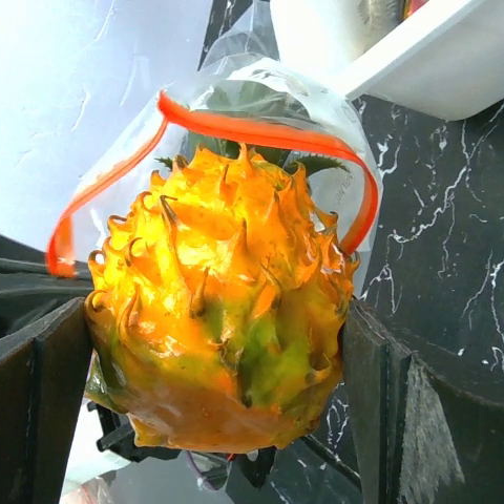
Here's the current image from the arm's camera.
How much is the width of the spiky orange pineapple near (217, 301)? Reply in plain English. The span of the spiky orange pineapple near (217, 301) from edge to edge is 7.6 centimeters.
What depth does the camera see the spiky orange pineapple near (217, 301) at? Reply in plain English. Along the camera's viewing axis, the spiky orange pineapple near (217, 301) is 12.0 centimeters out.
